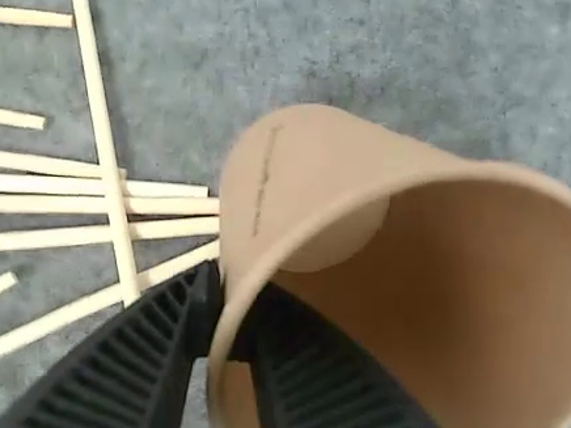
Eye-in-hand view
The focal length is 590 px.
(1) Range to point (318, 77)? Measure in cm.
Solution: Around 22.1 cm.
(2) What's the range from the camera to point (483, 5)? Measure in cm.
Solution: Point (483, 5) sits about 23.5 cm away.
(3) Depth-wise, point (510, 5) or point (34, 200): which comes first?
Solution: Point (34, 200) is the nearer one.
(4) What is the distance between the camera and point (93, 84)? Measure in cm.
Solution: Somewhere near 20.8 cm.
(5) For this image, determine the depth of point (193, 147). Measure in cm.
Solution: 21.1 cm, roughly.
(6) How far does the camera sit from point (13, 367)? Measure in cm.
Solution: Point (13, 367) sits about 18.9 cm away.
